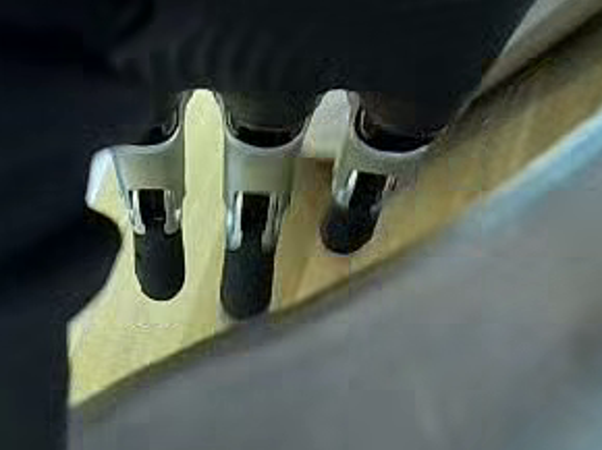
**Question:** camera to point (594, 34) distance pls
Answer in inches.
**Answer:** Close to 7.1 in.

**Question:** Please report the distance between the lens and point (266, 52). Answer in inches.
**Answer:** 2.9 in.

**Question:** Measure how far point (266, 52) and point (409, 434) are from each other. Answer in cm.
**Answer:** Best guess: 10.3 cm.

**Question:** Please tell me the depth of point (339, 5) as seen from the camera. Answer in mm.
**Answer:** 67 mm from the camera.

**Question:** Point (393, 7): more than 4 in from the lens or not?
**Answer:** no

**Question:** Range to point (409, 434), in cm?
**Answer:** Around 14.6 cm.

